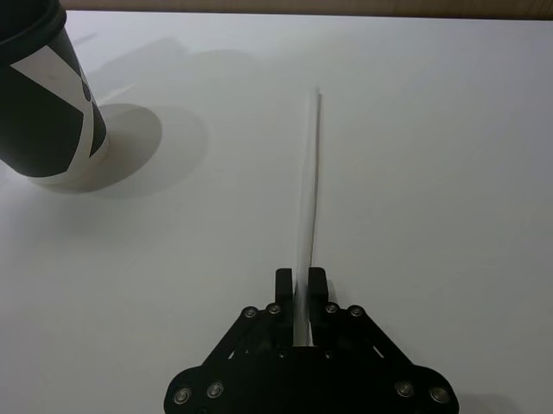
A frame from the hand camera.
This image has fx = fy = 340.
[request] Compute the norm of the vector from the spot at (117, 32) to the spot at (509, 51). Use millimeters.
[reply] 357mm
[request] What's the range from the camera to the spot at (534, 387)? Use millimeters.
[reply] 150mm
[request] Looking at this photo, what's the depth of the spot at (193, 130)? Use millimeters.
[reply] 242mm
